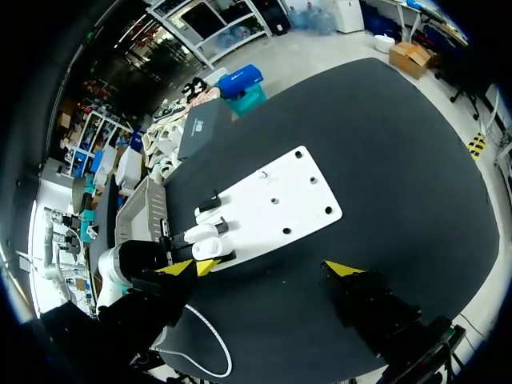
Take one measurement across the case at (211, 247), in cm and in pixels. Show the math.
Physical size ≈ 2.5 cm
Endpoints: (209, 237), (214, 258)
Size in pixels = √((214 - 209)² + (258 - 237)²) = 22 px
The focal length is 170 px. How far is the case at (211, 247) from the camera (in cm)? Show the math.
Depth = focal length × physical size / size in pixels = 170 × 2.5 / 22 = 19.3 cm
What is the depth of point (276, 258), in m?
0.297
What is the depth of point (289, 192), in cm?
30.7
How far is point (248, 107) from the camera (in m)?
1.079
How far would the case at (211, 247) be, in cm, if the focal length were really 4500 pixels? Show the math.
Depth = focal length × physical size / size in pixels = 4500 × 2.5 / 22 = 511.4 cm
